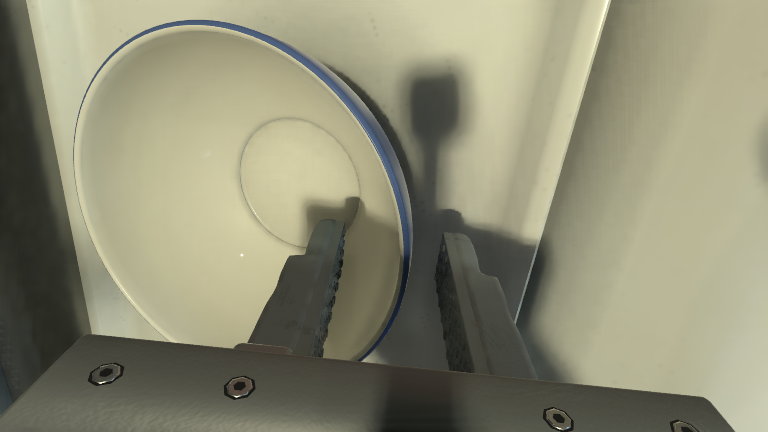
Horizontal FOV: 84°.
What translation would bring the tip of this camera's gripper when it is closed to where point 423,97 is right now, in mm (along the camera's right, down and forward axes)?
(15, -66, 29)

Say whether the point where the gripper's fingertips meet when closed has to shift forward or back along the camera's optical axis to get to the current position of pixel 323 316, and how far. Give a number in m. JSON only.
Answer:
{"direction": "back", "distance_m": 0.054}

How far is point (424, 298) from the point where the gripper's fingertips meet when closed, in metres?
0.076

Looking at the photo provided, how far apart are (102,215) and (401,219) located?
0.144 meters

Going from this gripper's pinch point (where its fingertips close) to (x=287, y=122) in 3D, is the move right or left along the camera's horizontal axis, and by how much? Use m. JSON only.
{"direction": "left", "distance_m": 0.050}

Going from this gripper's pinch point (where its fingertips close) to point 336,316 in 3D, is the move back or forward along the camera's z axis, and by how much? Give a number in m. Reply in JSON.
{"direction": "forward", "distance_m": 0.041}

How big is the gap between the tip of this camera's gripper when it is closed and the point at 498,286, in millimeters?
49

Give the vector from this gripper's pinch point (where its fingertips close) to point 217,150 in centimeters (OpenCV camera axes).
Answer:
(-8.7, -4.6, 5.4)

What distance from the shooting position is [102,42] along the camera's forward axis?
0.238 m

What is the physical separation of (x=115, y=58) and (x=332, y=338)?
0.460 ft

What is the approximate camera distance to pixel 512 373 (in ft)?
0.308

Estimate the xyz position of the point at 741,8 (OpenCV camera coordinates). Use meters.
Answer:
(0.125, -0.072, 0.150)

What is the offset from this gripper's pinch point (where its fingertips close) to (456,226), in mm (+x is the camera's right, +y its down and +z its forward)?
(33, -8, 46)

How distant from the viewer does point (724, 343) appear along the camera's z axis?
191mm

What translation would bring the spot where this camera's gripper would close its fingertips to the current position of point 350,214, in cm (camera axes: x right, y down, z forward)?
(-2.0, -1.3, 5.3)

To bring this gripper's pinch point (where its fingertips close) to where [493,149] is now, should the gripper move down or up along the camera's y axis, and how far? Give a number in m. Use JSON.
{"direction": "up", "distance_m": 0.042}

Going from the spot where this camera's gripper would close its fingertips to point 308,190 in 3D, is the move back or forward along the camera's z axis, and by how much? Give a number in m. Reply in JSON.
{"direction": "forward", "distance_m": 0.056}

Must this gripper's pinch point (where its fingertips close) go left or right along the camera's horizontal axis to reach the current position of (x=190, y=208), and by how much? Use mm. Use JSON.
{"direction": "left", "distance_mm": 103}

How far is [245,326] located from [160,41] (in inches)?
5.26

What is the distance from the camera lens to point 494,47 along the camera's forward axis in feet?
0.578
